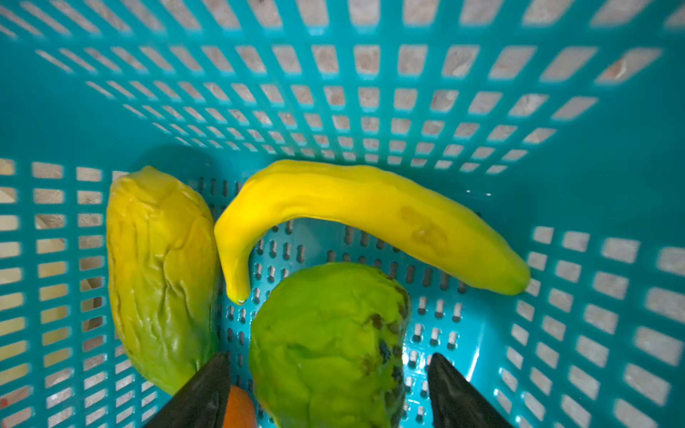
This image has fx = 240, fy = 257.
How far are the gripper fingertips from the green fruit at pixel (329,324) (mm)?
18
